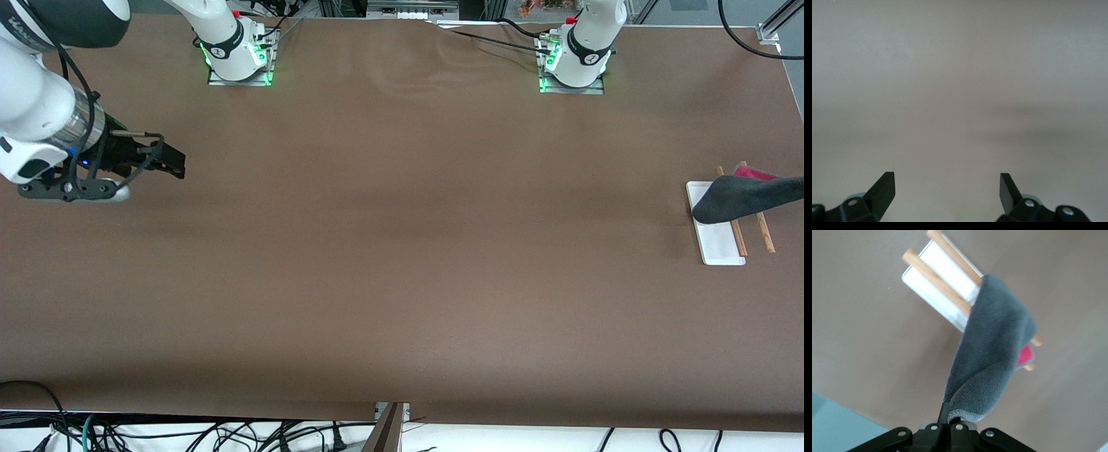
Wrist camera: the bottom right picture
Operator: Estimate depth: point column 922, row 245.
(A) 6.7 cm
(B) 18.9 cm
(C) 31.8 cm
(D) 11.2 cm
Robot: (C)
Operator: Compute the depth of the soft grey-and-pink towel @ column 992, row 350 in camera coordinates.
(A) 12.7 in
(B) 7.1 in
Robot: (B)
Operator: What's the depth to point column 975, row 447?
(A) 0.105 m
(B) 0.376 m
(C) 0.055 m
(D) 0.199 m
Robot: (A)
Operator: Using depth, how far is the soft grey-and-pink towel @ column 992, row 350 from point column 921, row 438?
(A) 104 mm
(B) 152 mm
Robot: (A)
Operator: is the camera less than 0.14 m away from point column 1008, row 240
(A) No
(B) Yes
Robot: (A)
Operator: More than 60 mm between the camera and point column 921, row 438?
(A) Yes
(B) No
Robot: (A)
